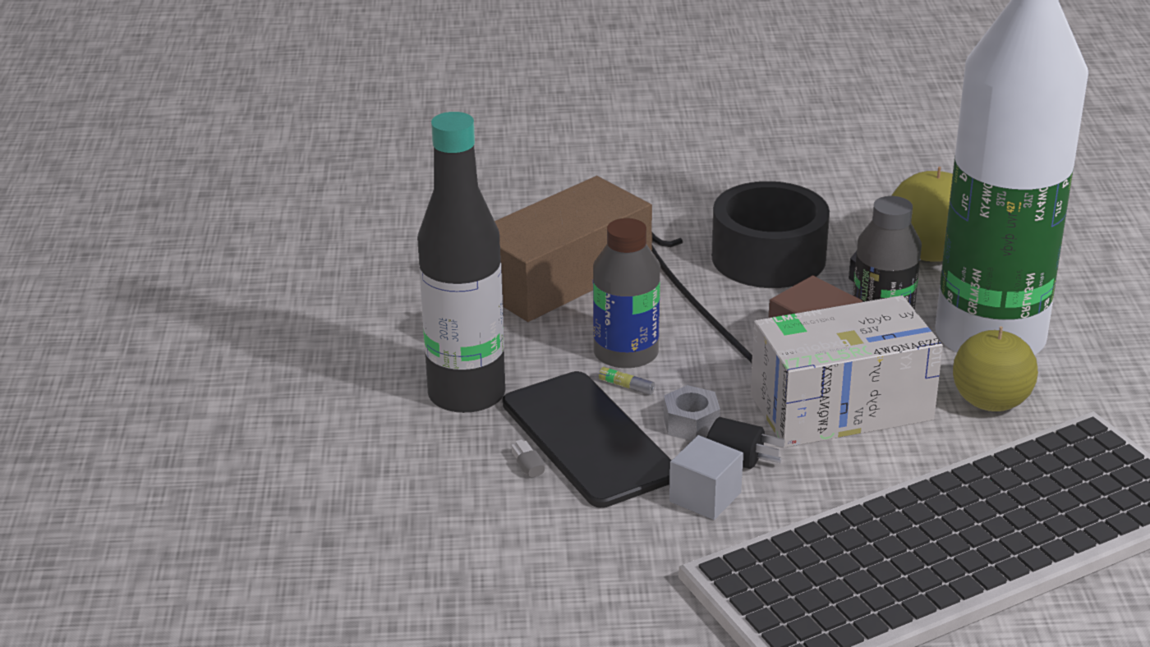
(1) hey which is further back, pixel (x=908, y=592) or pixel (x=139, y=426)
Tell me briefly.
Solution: Farther: pixel (x=139, y=426)
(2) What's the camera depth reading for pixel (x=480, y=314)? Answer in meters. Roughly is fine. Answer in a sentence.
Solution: It's roughly 1.4 m from the lens.
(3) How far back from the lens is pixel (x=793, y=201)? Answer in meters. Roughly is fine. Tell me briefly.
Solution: Roughly 1.6 m from the viewpoint.
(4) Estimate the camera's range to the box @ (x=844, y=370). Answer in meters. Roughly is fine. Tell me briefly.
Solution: 1.3 m.
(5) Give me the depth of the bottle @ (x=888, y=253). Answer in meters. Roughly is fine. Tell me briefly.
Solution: Around 1.4 m.
